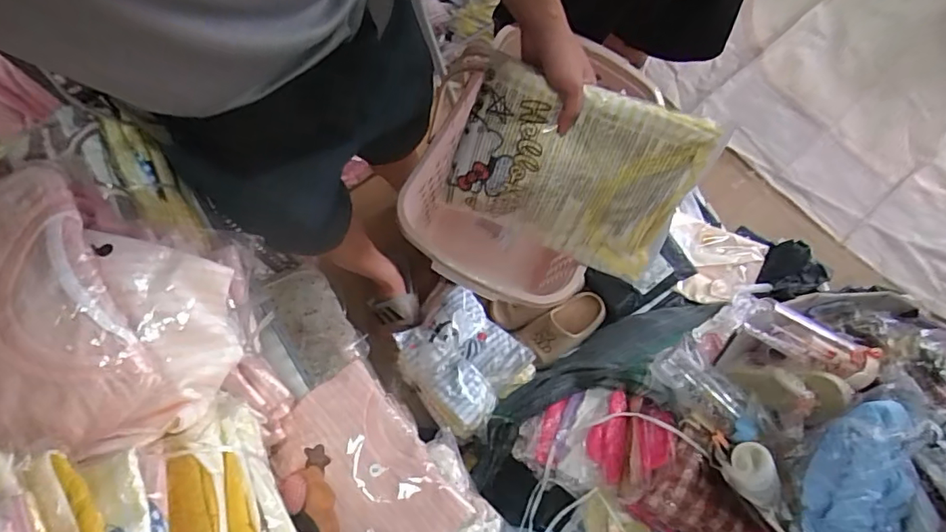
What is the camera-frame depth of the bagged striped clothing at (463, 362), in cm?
121.3
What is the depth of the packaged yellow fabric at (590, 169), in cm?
68.4
